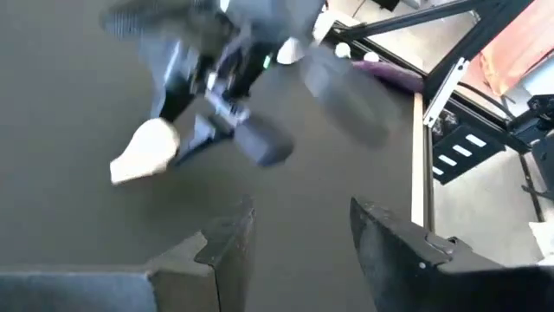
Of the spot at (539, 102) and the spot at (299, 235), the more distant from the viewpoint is the spot at (539, 102).
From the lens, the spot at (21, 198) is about 9.6 in away.
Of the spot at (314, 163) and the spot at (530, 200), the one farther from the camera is the spot at (530, 200).
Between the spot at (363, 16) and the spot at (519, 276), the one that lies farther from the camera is the spot at (363, 16).
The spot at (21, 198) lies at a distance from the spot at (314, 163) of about 12.5 in.
